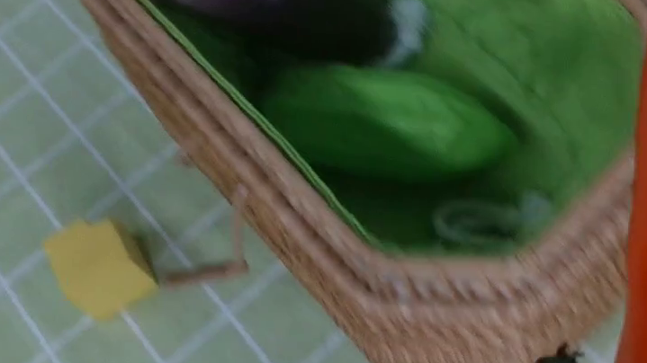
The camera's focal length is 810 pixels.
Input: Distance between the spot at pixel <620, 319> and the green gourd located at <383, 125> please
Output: 147mm.
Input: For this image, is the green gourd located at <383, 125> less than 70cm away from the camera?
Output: Yes.
